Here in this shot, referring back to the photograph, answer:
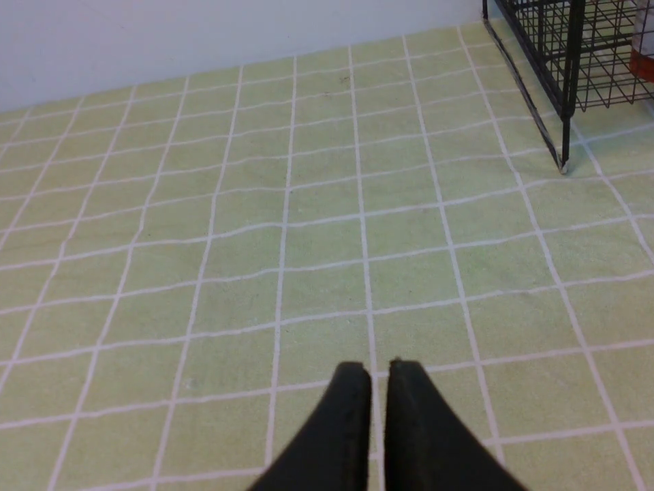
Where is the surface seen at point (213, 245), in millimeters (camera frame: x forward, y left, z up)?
(380, 69, 0)

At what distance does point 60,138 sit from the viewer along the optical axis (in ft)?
1.705

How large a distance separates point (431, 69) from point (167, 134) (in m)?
0.217

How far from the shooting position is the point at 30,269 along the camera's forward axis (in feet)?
1.287

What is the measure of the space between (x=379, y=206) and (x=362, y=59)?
20.2cm

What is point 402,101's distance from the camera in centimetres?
47.0

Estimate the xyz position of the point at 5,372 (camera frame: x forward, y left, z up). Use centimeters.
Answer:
(32.9, 16.5, -6.6)

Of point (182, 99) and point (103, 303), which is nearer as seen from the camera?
point (103, 303)

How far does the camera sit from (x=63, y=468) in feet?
0.914

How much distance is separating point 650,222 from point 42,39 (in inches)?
19.34

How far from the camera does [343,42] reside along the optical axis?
0.548 metres

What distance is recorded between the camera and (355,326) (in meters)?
0.311

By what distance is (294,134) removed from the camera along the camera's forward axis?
1.507 ft

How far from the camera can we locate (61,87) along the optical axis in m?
0.567

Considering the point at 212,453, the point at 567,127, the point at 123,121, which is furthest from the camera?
the point at 123,121

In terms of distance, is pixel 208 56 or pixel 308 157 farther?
pixel 208 56

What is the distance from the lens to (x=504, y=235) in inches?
13.44

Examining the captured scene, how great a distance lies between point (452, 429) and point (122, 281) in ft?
1.036

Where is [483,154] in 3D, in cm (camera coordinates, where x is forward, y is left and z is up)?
(40.2, -10.3, 6.0)

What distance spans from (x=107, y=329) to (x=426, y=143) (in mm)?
235

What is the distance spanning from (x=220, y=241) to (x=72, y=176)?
0.158 metres

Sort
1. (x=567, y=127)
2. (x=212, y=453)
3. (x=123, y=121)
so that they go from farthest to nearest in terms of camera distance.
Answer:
(x=123, y=121), (x=567, y=127), (x=212, y=453)

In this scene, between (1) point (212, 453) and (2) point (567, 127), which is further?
(2) point (567, 127)
